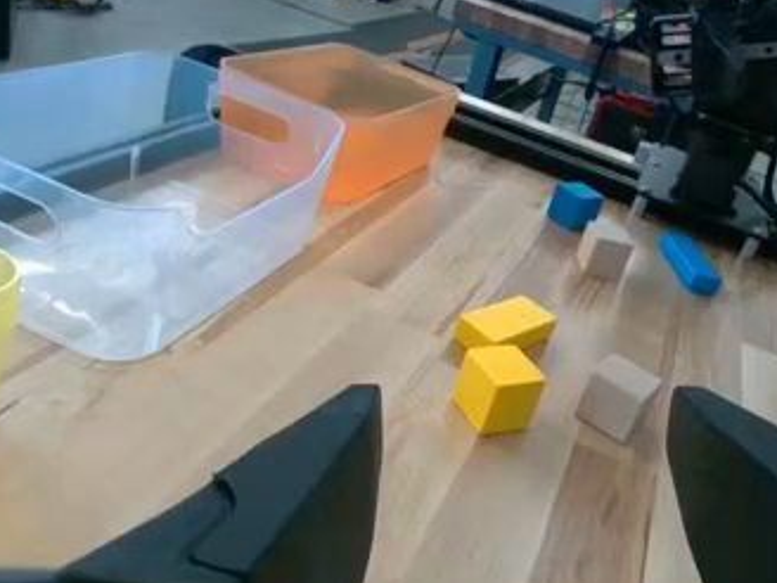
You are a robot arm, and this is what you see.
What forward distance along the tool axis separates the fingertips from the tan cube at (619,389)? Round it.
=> 25 cm.
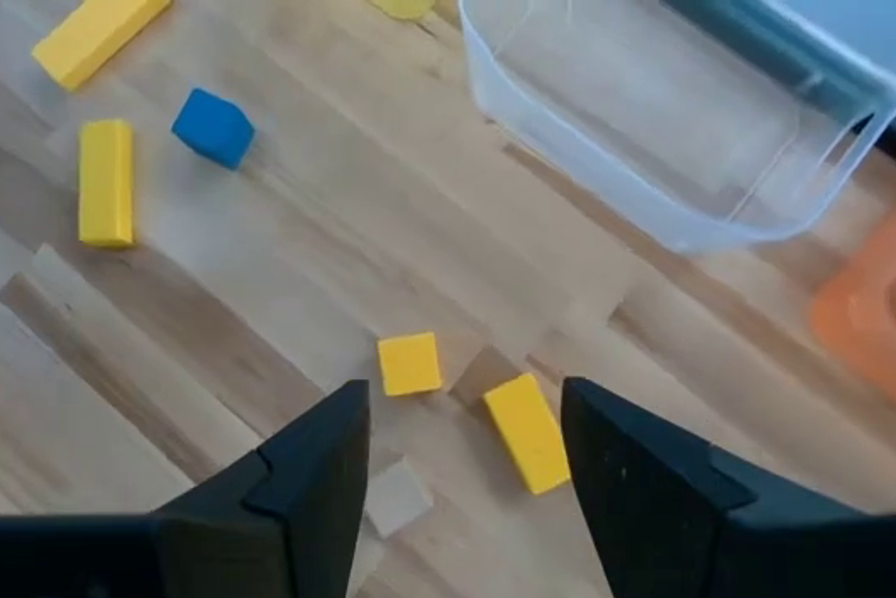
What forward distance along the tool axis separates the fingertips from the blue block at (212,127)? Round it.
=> 23 cm.
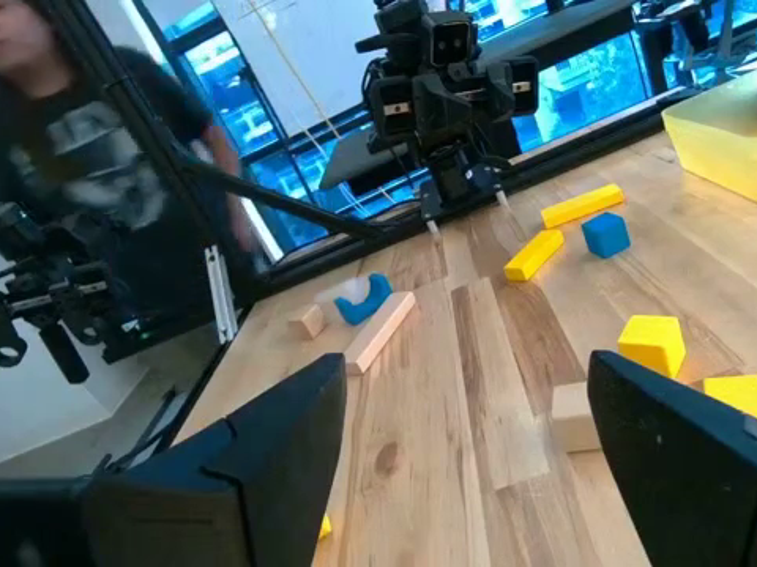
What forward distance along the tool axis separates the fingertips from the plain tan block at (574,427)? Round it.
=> 15 cm.
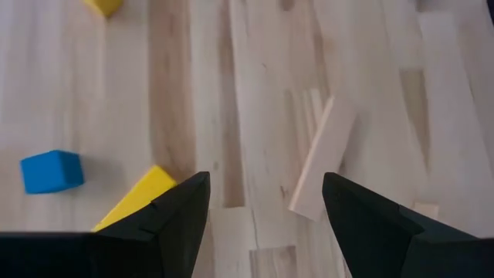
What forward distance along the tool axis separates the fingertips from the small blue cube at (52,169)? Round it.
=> 8 cm.
